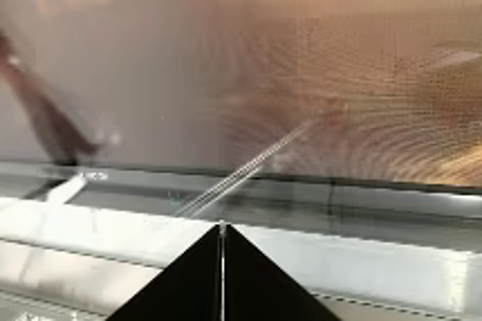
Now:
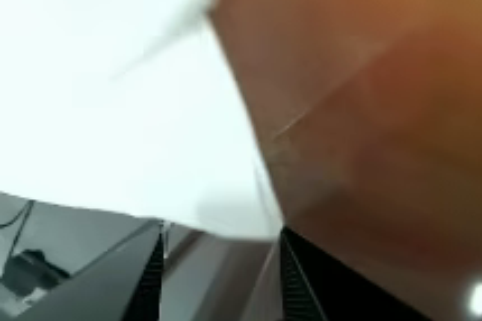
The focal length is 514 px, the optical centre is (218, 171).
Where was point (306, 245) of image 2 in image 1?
on the gripper
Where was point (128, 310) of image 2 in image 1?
on the gripper
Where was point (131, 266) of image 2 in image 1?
on the gripper
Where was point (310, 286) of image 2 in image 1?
on the gripper
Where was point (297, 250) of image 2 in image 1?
on the gripper
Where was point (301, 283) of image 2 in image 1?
on the gripper
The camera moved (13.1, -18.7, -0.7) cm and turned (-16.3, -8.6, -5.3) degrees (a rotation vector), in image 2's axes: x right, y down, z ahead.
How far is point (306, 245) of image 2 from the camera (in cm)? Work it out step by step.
In image 1: it moves with the camera, so can't triangulate
Depth by eye ≈ 17.5 cm
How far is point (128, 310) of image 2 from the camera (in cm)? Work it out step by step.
In image 1: it moves with the camera, so can't triangulate
Depth by eye ≈ 14.6 cm
